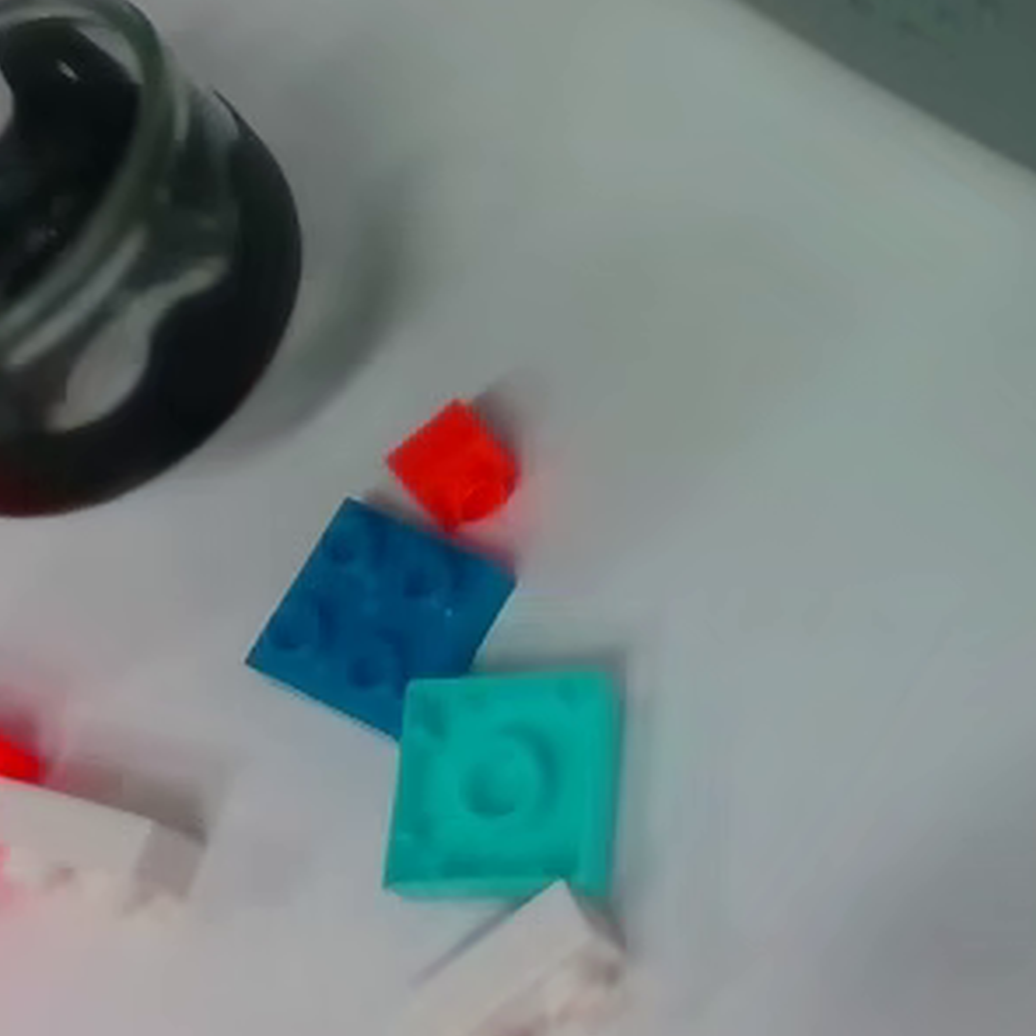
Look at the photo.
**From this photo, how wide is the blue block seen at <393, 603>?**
33 mm

